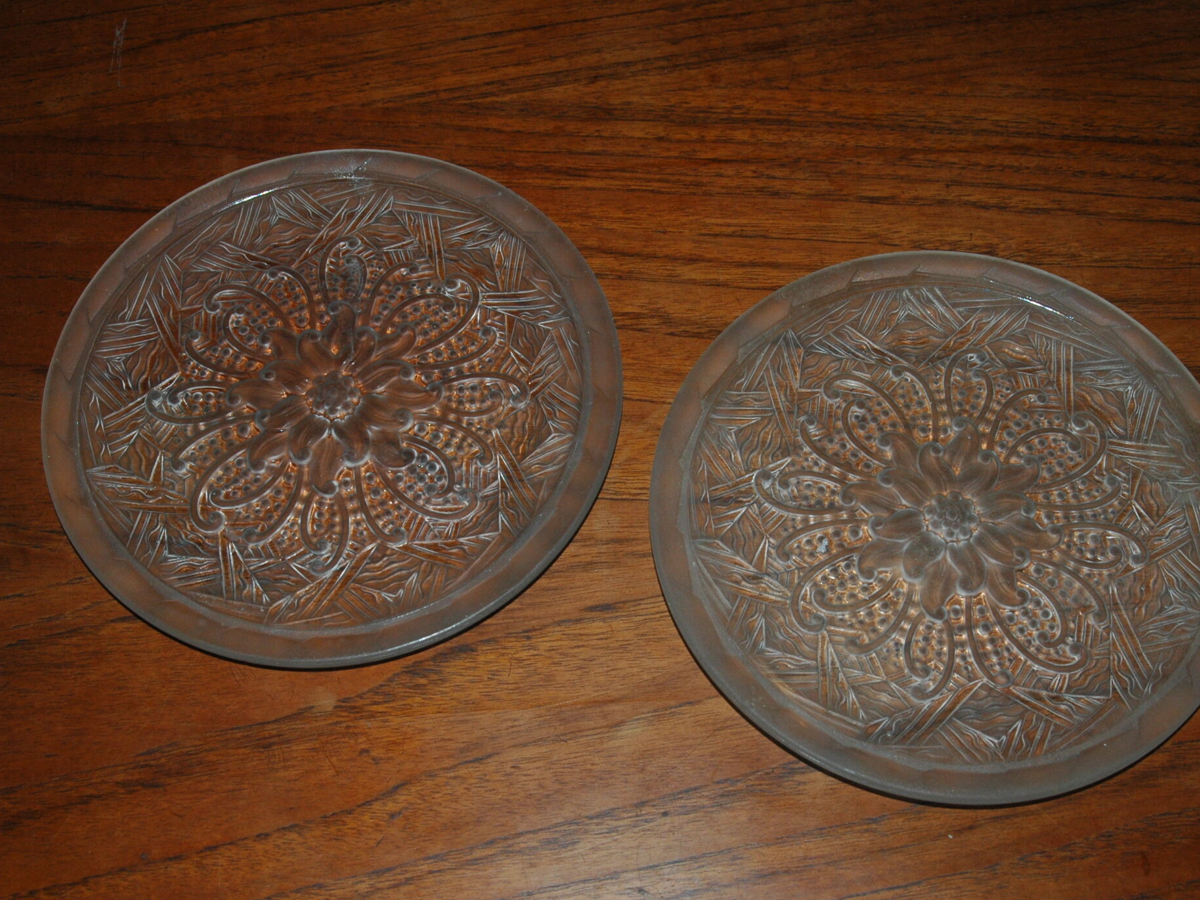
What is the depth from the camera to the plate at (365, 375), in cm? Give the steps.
Edges: (44, 404), (622, 404)
Physical size across the view ~ 28.2 cm
Size in the image = 622 - 44 = 578 px
Focal length ~ 1690 px
Depth = focal length * physical size / size in the image = 1690 * 28.2 / 578 = 82.5 cm
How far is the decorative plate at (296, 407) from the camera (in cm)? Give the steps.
Edges: (42, 407), (619, 407)
Physical size across the view ~ 28.1 cm
Size in the image = 619 - 42 = 577 px
Depth = focal length * physical size / size in the image = 1690 * 28.1 / 577 = 82.3 cm
